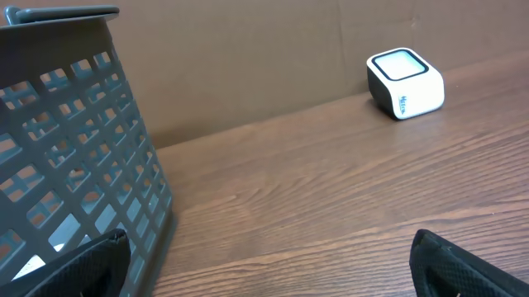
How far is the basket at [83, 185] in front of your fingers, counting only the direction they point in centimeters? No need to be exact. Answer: 11cm
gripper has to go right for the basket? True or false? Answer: False
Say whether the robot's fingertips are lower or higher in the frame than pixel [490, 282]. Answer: Higher
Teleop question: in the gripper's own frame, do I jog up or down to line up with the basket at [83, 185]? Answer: Down
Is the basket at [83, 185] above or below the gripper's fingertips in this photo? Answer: Above
